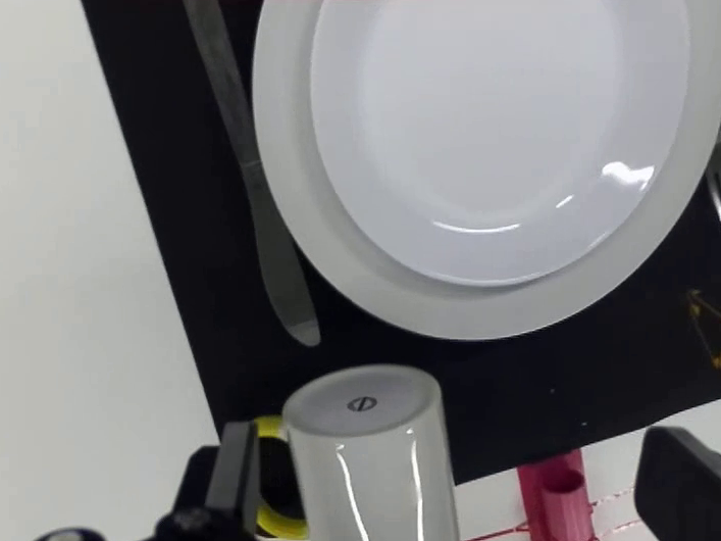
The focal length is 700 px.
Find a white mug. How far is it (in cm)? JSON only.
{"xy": [362, 416], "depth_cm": 34.1}
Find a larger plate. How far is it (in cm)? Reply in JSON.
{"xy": [444, 309], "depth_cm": 36.6}
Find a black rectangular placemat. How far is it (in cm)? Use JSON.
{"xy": [683, 340], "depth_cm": 43.3}
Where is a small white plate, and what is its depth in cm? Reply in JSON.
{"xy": [498, 100], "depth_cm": 34.6}
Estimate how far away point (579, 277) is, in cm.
37.5
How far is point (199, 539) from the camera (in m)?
0.110
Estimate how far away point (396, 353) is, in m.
0.397
